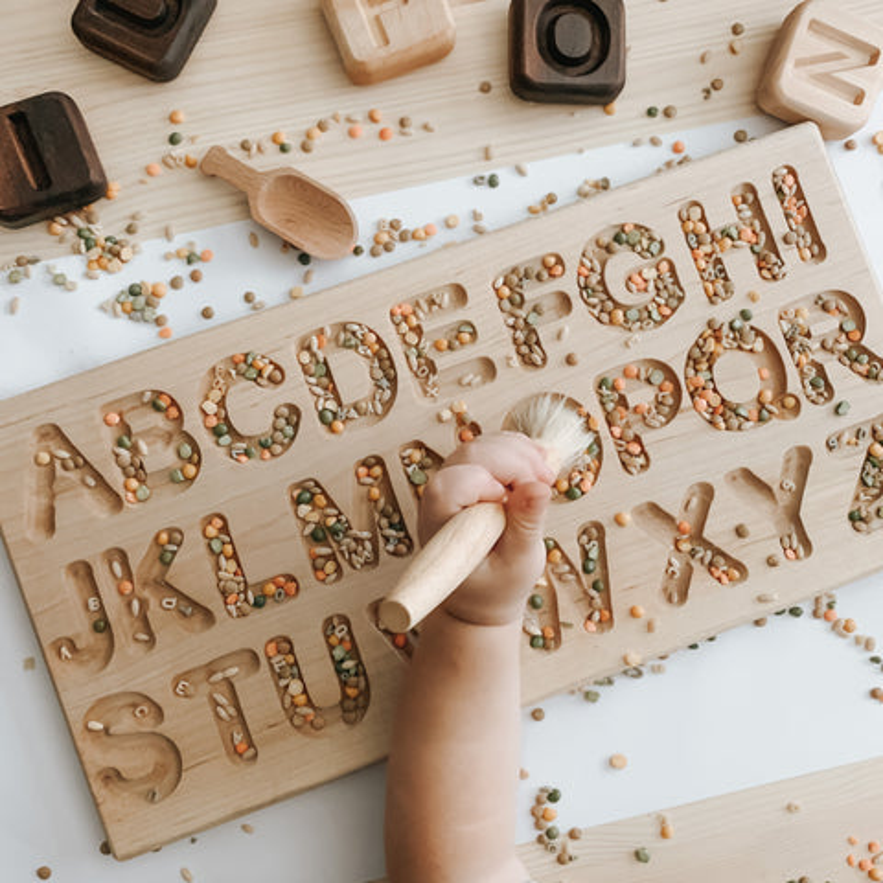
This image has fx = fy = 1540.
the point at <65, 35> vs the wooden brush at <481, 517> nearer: The wooden brush at <481, 517>.
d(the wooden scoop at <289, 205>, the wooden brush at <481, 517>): 8.1 inches.
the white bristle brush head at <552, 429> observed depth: 26.1 inches.
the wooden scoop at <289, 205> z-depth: 27.9 inches.
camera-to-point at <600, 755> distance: 28.2 inches.
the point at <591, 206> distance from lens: 28.0 inches.
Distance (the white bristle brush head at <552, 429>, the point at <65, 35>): 11.4 inches.
